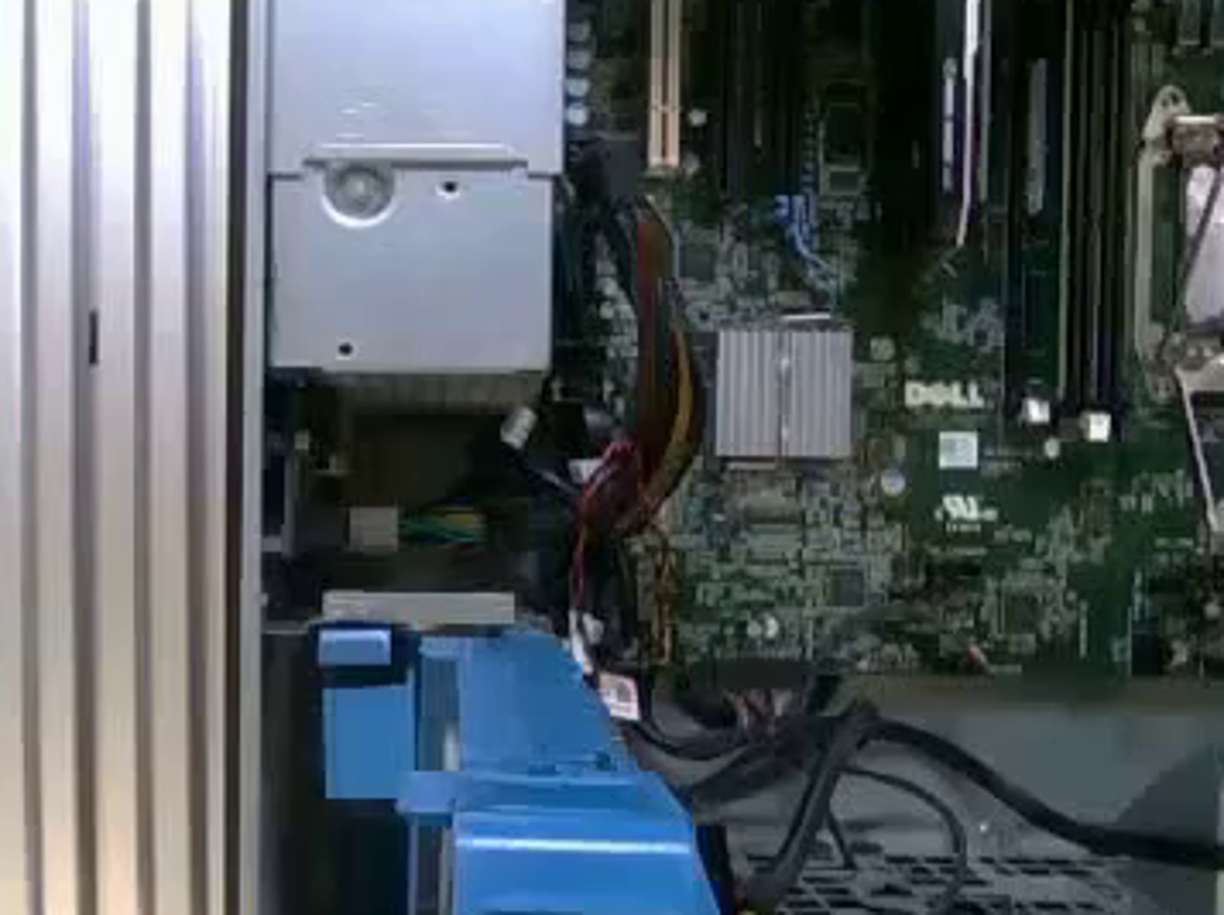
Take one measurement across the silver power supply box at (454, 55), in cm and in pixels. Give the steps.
Physical span ≈ 6.5 cm
Edge pixels: (268, 53), (563, 57)
Span in the image = √((563 - 268)² + (57 - 53)²) = 295 px
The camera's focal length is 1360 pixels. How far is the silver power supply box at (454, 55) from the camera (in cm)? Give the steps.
Distance = focal length × physical span / span in the image = 1360 × 6.5 / 295 = 30.0 cm
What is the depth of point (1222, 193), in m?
0.438
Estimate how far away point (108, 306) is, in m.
0.467
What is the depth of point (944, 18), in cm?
37.1
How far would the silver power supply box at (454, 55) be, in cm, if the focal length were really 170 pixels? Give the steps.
Distance = focal length × physical span / span in the image = 170 × 6.5 / 295 = 3.7 cm
